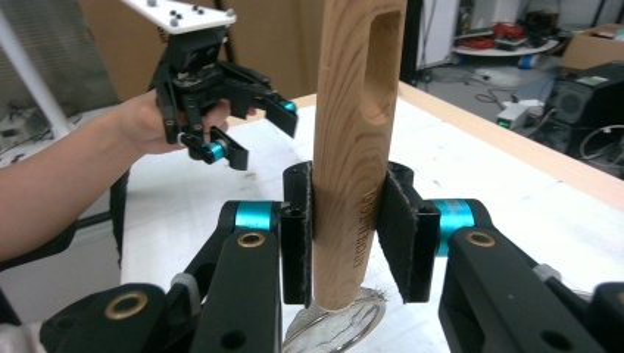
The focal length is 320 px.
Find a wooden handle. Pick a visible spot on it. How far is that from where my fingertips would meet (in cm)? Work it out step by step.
Where the fingertips would meet: at (336, 200), depth ≈ 11.2 cm
Wooden handle: at (362, 22), depth ≈ 7.3 cm
Forward = object depth - fingertip depth = 7.3 - 11.2 = -3.9 cm
Right of the fingertips ≈ 0.3 cm
Down from the fingertips ≈ -4.4 cm
Total distance = sqrt(forward^2 + right^2 + down^2) = sqrt((-3.9)^2 + 0.3^2 + (-4.4)^2) = 5.9 cm
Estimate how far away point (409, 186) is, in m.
0.091
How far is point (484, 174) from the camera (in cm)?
41.1
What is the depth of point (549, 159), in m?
0.440
